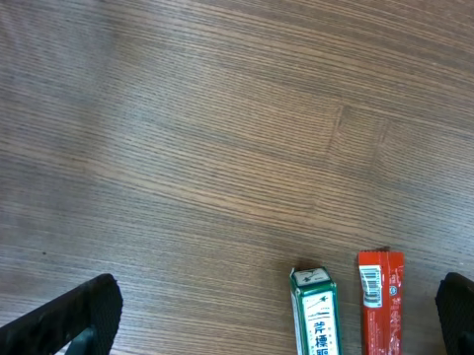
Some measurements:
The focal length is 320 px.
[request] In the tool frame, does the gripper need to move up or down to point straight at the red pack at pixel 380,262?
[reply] down
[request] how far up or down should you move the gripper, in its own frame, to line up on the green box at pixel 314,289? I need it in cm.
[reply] 9.5 centimeters down
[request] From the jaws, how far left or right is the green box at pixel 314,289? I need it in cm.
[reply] 2.4 centimeters to the right
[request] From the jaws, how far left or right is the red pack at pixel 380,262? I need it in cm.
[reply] 7.7 centimeters to the right
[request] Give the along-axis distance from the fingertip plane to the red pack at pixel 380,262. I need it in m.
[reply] 0.123 meters
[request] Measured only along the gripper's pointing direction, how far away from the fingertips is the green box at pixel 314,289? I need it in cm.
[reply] 9.5 centimeters
